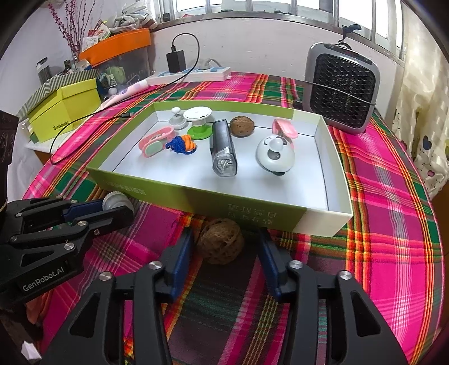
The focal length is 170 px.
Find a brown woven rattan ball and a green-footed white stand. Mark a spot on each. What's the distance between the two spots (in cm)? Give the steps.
Brown woven rattan ball: at (220, 241), depth ≈ 10.1 cm
Green-footed white stand: at (197, 120), depth ≈ 18.8 cm
Offset in the image plane ≈ 11.3 cm
Depth offset = 18.8 - 10.1 = 8.7 cm
Total distance = √(offset in the image plane² + depth offset²) = √(11.3² + 8.7²) = 14.3 cm
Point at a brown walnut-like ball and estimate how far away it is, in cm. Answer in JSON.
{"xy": [242, 126], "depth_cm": 18.5}
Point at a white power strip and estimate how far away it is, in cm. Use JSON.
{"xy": [193, 73], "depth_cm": 37.1}
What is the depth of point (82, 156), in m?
0.218
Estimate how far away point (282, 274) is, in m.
0.071
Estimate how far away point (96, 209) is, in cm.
12.3
